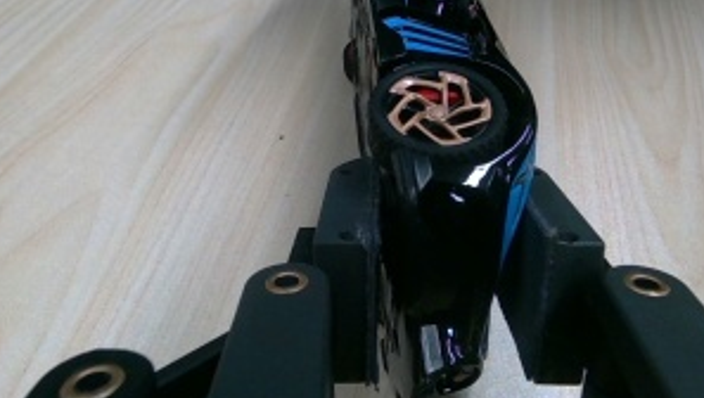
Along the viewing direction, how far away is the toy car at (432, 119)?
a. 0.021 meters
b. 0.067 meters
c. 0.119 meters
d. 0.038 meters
b
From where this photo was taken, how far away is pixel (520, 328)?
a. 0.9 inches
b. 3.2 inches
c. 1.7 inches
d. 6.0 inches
b
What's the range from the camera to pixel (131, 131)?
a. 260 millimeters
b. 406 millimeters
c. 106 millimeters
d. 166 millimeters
d
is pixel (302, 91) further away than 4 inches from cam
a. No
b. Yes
b
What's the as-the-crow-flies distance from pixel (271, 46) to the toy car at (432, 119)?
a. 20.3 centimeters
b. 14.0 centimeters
b
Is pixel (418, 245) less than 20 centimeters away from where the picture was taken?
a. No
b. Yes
b
